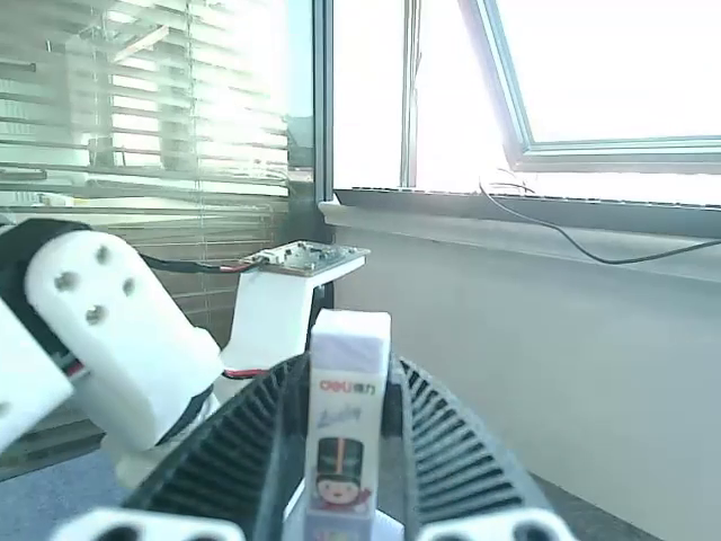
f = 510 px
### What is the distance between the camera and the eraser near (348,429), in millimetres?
Roughly 118 millimetres.

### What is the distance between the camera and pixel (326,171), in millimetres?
Roughly 810 millimetres.

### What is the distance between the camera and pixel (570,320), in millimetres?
Roughly 515 millimetres.

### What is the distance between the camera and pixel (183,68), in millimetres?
Roughly 690 millimetres.

